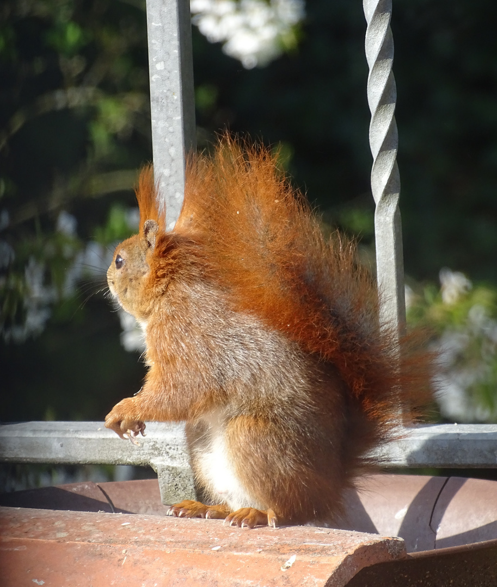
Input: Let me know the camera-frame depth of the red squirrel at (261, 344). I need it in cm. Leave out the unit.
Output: 60.4
